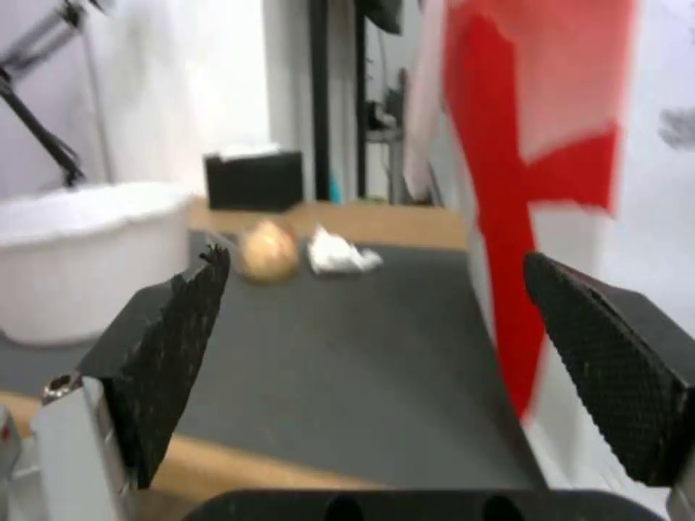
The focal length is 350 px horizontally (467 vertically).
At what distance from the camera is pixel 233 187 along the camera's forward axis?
80.2 cm

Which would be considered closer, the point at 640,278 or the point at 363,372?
the point at 640,278

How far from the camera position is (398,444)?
0.811ft

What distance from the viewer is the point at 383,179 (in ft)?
6.496

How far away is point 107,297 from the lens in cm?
35.9

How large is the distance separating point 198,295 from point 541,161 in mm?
175

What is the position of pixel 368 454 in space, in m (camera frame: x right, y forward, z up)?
(0.013, 0.241, -0.102)

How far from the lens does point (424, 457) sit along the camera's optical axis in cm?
23.7

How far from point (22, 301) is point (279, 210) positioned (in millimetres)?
492

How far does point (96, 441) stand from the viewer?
63mm

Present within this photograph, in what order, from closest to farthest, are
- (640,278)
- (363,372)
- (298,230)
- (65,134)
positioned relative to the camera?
1. (640,278)
2. (363,372)
3. (298,230)
4. (65,134)

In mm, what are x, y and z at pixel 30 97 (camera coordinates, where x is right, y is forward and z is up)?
(-875, 963, 326)

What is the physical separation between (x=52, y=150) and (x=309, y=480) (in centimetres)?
97.8

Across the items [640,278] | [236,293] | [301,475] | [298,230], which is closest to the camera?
[640,278]

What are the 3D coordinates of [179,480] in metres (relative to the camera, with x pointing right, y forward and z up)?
(-0.118, 0.243, -0.118)

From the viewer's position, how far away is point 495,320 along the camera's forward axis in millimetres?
245

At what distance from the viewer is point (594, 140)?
162mm

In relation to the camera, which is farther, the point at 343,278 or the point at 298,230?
the point at 298,230

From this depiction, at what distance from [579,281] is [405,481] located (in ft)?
0.536

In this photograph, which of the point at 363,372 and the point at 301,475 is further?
the point at 363,372

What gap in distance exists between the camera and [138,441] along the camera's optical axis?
0.248 ft

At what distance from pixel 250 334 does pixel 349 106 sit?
1268mm

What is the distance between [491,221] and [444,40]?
97 mm
